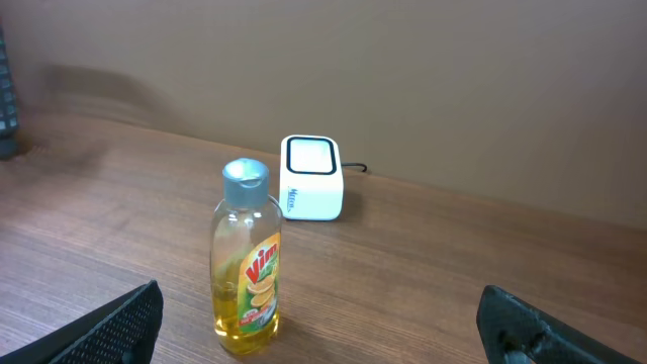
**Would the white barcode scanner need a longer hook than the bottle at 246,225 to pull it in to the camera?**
yes

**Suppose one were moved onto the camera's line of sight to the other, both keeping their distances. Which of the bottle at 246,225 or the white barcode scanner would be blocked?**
the white barcode scanner

